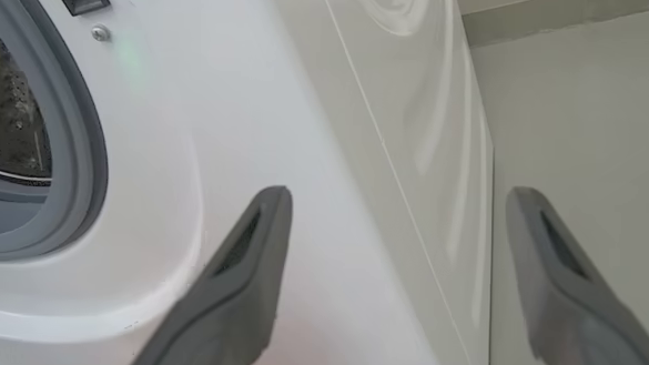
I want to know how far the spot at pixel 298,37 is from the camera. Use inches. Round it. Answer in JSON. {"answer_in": 9}
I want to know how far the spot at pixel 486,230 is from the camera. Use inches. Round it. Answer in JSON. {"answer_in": 23}
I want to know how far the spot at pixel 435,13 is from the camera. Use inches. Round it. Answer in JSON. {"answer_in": 19}
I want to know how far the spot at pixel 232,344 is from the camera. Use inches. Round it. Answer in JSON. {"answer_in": 3}
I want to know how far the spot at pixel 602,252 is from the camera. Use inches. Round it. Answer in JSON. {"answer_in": 22}
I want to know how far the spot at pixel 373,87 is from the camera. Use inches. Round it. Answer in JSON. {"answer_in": 12}
